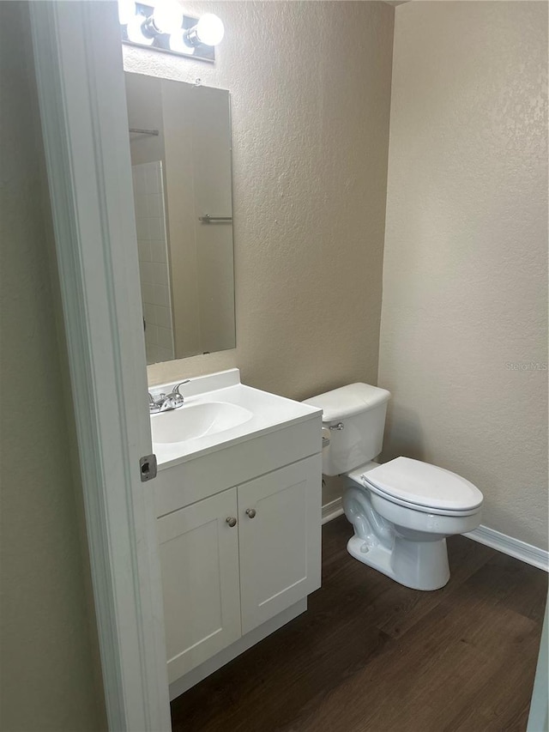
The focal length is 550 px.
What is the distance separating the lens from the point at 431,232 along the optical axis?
245 cm

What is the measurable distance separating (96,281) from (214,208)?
1.07 meters

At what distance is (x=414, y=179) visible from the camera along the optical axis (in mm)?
2469

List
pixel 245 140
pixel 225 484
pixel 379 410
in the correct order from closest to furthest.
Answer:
pixel 225 484 < pixel 245 140 < pixel 379 410

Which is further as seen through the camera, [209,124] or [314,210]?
[314,210]

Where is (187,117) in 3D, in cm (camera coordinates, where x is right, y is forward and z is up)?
(-29, 182, 83)

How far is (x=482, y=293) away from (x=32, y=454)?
1903 millimetres

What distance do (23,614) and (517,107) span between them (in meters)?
2.29

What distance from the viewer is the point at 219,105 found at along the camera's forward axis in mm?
1887

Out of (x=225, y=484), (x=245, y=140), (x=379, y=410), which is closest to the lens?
(x=225, y=484)

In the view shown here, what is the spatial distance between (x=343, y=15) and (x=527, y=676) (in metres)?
2.51

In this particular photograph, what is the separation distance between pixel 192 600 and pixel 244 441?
19.0 inches

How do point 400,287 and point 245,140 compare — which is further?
point 400,287

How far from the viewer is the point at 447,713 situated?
5.37 feet

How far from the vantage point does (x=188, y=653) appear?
161cm

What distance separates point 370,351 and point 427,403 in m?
0.38

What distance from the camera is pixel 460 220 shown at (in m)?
2.34

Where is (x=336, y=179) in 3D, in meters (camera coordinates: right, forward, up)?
(0.27, 2.33, 0.80)

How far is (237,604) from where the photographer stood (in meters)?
1.72

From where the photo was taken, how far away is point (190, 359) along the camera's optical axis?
2.00 m

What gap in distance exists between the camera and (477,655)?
186 centimetres

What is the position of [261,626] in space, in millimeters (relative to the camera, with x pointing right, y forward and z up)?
(-47, 1908, -909)
